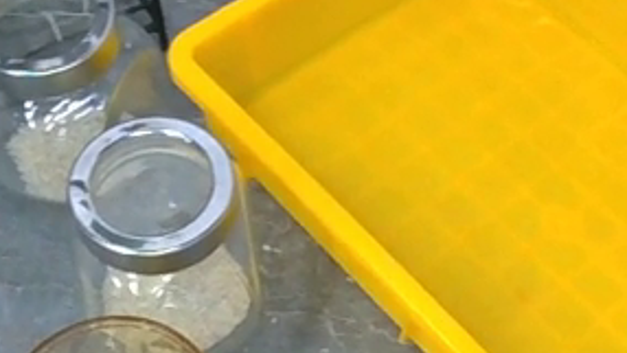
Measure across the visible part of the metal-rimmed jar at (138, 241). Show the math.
Real size ≈ 7.1 cm
Edges: (76, 248), (248, 229)
Apparent size = √((248 − 76)² + (248 − 229)²) = 173 px
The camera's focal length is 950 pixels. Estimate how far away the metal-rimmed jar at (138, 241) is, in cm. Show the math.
Distance = focal length × real size ÷ apparent size = 950 × 7.1 ÷ 173 = 39.0 cm
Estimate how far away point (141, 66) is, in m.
0.457
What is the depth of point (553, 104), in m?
0.549
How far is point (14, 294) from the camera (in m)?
0.477
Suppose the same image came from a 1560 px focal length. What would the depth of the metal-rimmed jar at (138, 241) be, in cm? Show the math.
Distance = focal length × real size ÷ apparent size = 1560 × 7.1 ÷ 173 = 64.0 cm
